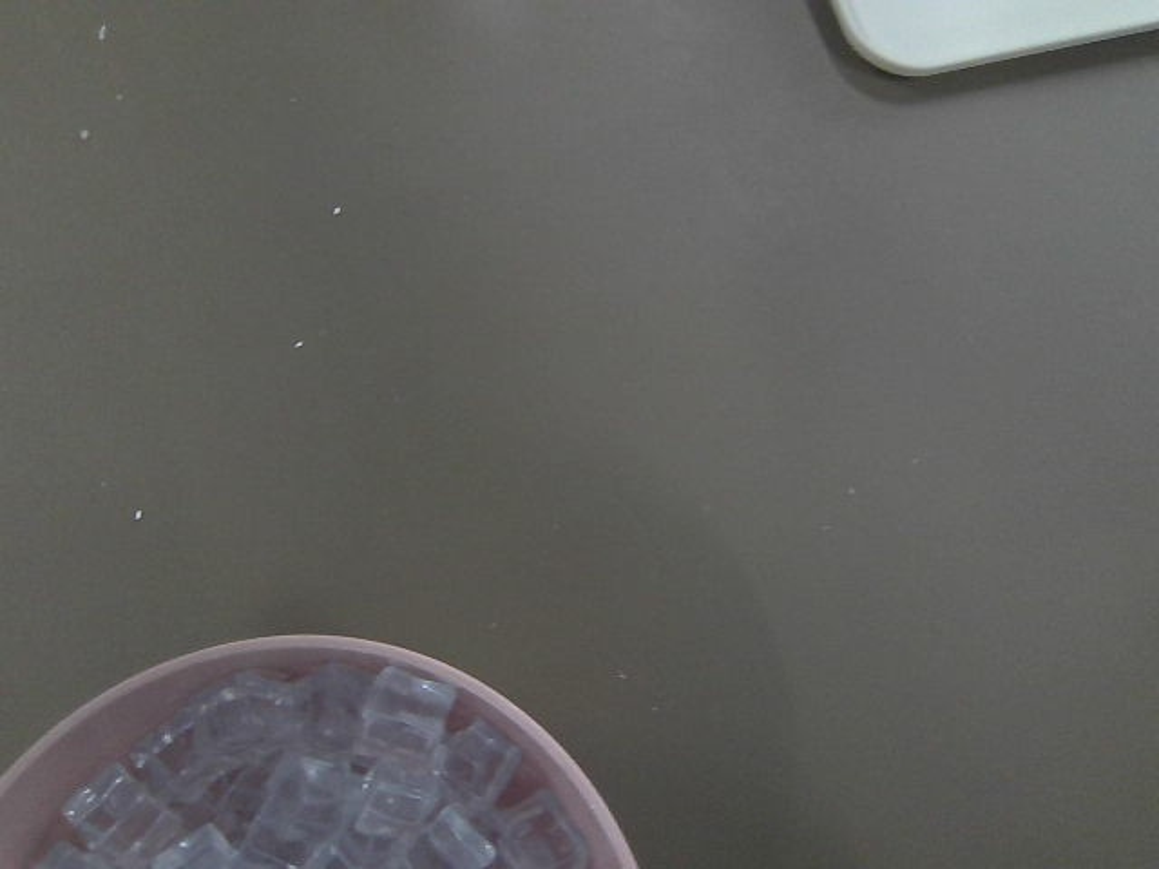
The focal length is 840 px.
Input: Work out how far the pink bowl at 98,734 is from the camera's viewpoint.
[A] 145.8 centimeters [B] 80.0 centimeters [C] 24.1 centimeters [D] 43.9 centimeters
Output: C
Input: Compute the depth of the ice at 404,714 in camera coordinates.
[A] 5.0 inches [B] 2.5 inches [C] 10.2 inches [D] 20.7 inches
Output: C
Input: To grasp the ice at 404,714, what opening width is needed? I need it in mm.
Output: 25 millimeters
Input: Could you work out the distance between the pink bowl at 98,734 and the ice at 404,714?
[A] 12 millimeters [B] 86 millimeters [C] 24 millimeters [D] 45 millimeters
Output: B
